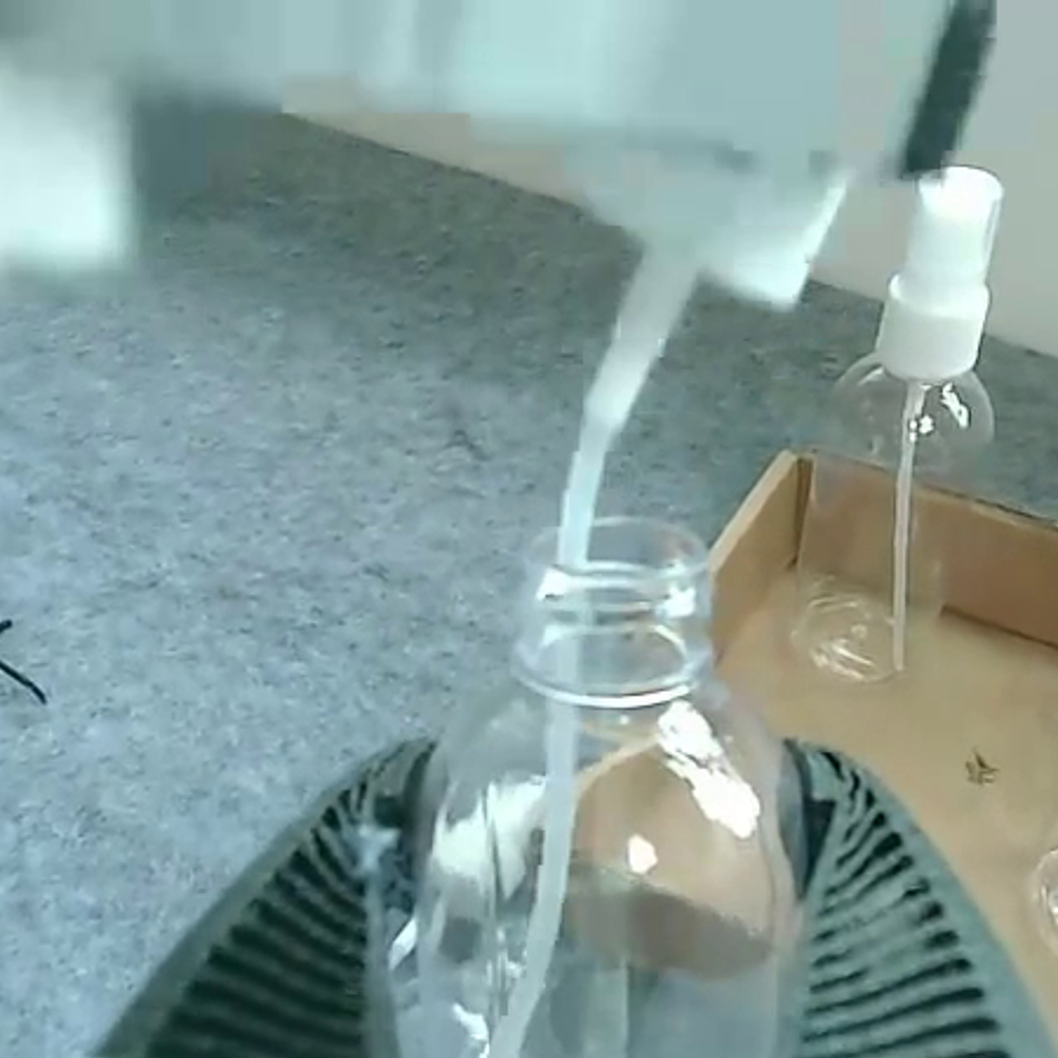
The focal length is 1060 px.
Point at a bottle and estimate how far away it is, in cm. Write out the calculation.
Position in the image: (911, 410)
Endpoints: (830, 400), (985, 446)
Span in pixels = sqrt((985 - 830)^2 + (446 - 400)^2) = 162 px
Physical span ≈ 3.9 cm
Distance = focal length * physical span / span in pixels = 1060 * 3.9 / 162 = 25.5 cm
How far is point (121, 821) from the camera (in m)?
0.264
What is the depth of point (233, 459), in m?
0.374
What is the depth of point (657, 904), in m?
0.105
